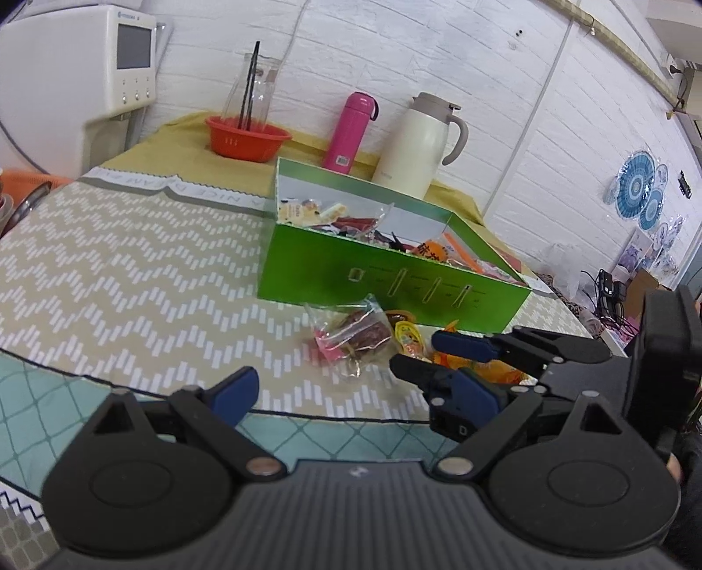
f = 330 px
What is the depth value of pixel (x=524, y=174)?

85.5 cm.

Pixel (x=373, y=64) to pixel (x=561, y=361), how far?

72.9 cm.

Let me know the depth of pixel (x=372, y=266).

26.2 cm.

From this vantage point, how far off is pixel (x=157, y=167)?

40.2 cm.

